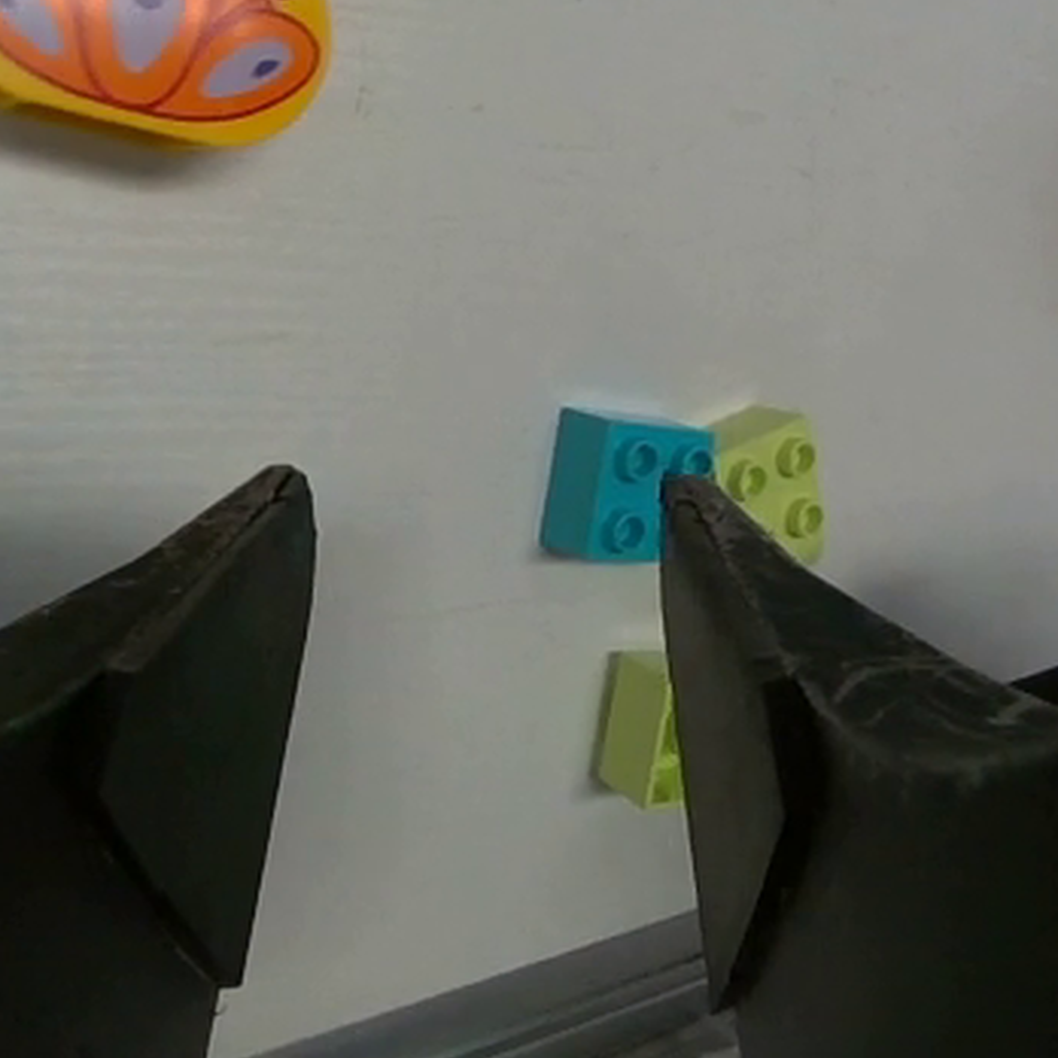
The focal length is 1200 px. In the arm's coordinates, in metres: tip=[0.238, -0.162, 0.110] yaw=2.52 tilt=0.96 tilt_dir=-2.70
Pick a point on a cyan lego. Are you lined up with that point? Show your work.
Cyan lego: pixel (606, 466)
Spot straight below the gripper: (210, 411)
Gap right in the image ≈ 0.081 m
Gap up in the image ≈ -0.016 m
Image right, in the arm's axes = (cos(yaw), sin(yaw)) = (cos(2.52), sin(2.52)) = (-0.813, 0.582)
Image up, in the arm's axes = (-sin(yaw), cos(yaw)) = (-0.582, -0.813)
Move = gap right · image right + gap up · image up = 0.081 · (-0.813, 0.582) + (-0.016) · (-0.582, -0.813) = (-0.057, 0.060) m
New position = tip + move = (0.238, -0.162) + (-0.057, 0.060) = (0.181, -0.102) m
Distance to move = √((-0.057)² + 0.060²) = 0.083 m
Lined up (within 0.02 m)? 0.083 ≥ 0.02, so no
